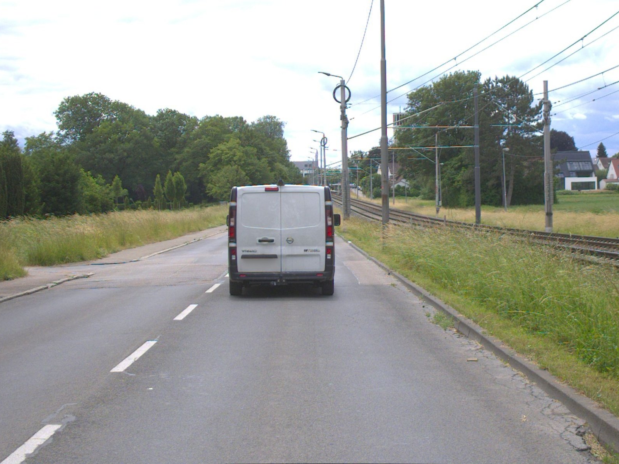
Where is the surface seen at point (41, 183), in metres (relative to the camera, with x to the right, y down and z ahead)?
(-14.34, -2.58, 71.04)

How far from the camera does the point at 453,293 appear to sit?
72.3 feet

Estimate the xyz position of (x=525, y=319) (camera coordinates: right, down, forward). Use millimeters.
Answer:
(2653, 1069, 16291)

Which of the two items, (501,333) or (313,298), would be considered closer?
(501,333)

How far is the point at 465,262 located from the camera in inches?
777

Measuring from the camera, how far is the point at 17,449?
337 inches

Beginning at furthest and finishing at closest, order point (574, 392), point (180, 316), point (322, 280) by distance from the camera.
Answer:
1. point (322, 280)
2. point (180, 316)
3. point (574, 392)

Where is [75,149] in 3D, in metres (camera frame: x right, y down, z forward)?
(-12.96, -4.57, 73.56)

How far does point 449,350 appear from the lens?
14.4m

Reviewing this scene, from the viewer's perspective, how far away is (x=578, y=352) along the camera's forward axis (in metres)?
12.9

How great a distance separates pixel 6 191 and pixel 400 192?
31304 mm

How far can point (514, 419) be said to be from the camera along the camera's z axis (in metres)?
9.68

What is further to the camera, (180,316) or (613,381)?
(180,316)

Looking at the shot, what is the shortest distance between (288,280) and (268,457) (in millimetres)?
13585

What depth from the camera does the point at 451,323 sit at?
17.6 metres

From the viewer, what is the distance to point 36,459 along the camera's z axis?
26.9ft

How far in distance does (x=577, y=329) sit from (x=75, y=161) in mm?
62554

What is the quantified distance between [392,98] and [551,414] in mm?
31077

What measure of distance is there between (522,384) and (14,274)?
20.9 m

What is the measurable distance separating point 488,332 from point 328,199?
7059 millimetres

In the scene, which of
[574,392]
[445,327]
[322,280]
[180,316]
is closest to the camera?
[574,392]

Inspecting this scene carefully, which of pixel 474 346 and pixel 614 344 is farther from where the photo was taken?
pixel 474 346

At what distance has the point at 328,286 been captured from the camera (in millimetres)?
22466
